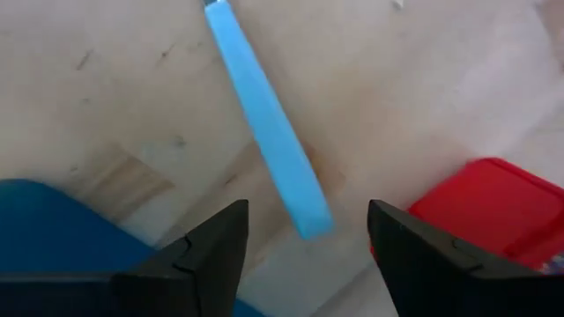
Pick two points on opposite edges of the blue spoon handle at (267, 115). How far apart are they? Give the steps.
True span ≈ 1.3 cm
Opposite edges: (248, 124), (282, 109)
Apparent span = √((282 − 248)² + (124 − 109)²) = 37 px
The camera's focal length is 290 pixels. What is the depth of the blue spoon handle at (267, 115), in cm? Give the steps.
Distance from the camera = focal length × true span / apparent span = 290 × 1.3 / 37 = 10.2 cm
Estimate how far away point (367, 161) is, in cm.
12.0
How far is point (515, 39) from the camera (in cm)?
10.7
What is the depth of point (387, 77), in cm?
10.7
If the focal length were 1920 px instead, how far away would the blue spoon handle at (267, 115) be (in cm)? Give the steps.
Distance from the camera = focal length × true span / apparent span = 1920 × 1.3 / 37 = 67.5 cm
